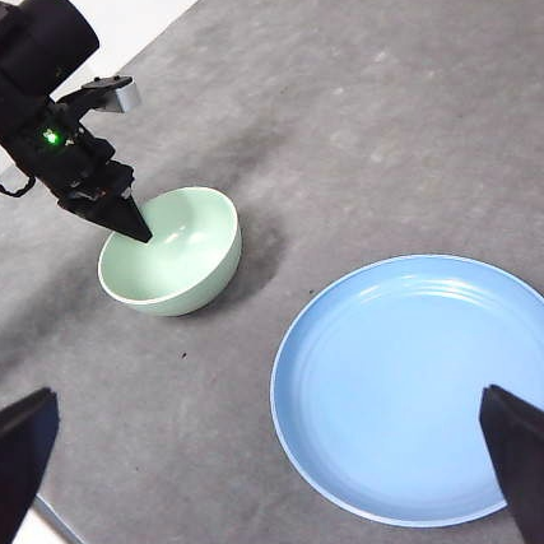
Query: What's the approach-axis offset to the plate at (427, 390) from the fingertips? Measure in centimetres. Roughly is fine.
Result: 23 cm
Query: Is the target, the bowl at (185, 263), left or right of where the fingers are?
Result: left
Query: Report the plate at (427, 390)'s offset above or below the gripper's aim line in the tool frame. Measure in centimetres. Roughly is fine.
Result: down: 15 cm
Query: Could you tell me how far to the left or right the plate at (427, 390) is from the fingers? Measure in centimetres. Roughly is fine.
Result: right: 11 cm
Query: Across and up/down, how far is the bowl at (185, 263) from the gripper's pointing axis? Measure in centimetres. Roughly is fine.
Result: left: 8 cm, down: 13 cm
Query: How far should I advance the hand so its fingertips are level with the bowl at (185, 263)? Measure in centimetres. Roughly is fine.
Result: 42 cm
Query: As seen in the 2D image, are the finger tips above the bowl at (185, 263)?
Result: no
